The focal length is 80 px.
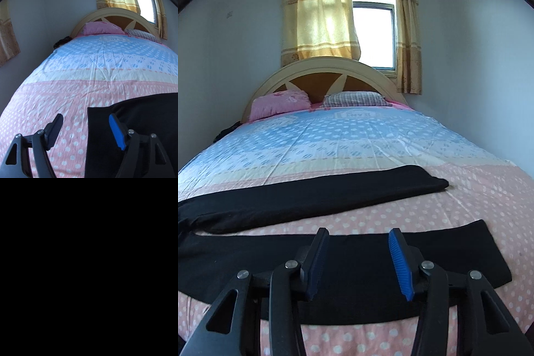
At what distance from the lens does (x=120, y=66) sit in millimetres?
308

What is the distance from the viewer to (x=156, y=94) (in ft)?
0.59

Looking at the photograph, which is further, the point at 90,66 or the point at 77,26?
the point at 77,26

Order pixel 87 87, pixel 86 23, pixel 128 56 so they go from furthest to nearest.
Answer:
pixel 86 23 > pixel 128 56 > pixel 87 87

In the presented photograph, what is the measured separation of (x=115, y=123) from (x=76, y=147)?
0.09 meters

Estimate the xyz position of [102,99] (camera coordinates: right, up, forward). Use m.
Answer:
(0.033, -0.026, 0.201)

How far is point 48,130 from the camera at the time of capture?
70 millimetres

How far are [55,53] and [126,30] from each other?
4.494 ft

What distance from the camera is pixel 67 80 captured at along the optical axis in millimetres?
271

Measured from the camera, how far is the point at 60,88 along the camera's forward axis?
0.805 feet

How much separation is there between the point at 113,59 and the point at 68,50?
34.2 cm

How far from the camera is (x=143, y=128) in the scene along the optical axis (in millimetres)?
126

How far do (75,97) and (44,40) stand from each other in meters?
1.64

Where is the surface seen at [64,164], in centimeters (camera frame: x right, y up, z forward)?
(-4.1, -13.1, 9.8)

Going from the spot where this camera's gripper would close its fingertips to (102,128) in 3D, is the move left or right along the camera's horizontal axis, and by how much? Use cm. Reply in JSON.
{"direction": "right", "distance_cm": 3.1}

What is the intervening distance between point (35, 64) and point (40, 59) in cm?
15.3

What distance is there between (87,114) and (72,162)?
0.10m

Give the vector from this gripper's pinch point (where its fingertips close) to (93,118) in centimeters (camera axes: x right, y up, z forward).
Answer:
(1.4, -1.5, 3.0)

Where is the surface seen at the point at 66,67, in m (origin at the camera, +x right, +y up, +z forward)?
(-0.093, 0.090, 0.337)

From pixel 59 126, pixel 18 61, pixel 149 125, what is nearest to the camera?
pixel 59 126

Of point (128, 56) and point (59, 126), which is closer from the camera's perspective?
point (59, 126)

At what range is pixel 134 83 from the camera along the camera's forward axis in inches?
9.03

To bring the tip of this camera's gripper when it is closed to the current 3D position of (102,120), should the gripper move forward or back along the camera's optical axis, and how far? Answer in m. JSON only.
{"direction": "forward", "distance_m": 0.025}

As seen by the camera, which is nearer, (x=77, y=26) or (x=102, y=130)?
(x=102, y=130)

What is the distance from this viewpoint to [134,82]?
232 mm

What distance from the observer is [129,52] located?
421 mm

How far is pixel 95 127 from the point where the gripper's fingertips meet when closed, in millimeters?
38
